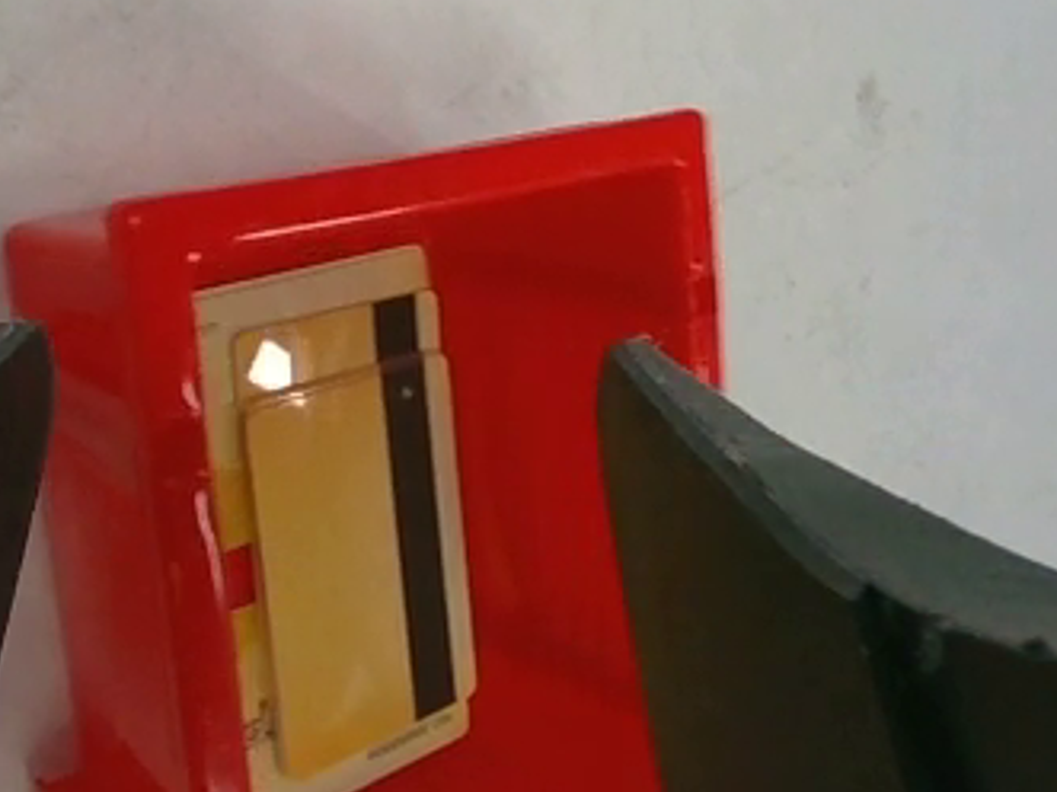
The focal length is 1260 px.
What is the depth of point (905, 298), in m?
0.414
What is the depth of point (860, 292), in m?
0.399
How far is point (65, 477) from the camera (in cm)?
22.5
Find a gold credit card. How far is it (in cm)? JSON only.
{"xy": [327, 381], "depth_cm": 27.5}
